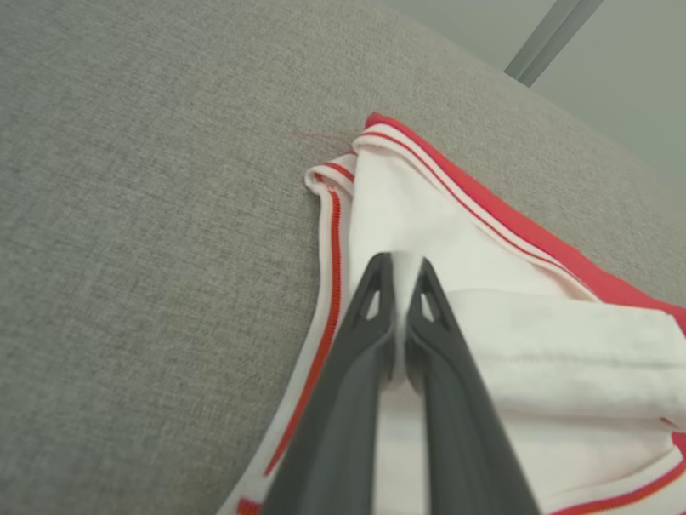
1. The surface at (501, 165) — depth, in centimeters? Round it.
22
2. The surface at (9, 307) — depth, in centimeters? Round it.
10
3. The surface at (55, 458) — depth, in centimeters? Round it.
9
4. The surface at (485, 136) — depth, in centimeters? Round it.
23
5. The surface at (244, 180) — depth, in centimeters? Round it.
15
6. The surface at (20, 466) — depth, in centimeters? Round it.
9
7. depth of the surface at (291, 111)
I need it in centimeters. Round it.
18
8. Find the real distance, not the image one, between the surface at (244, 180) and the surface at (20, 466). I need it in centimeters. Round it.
10
